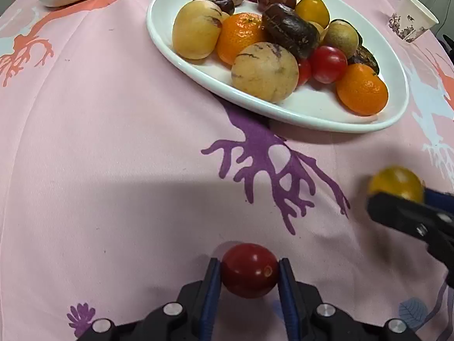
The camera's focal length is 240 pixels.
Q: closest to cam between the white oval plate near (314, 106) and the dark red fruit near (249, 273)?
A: the dark red fruit
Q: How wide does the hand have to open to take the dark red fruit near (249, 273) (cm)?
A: 2.8 cm
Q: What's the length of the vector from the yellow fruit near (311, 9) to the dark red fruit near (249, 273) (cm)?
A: 23.7 cm
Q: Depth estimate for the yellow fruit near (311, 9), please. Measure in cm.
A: 16.9 cm
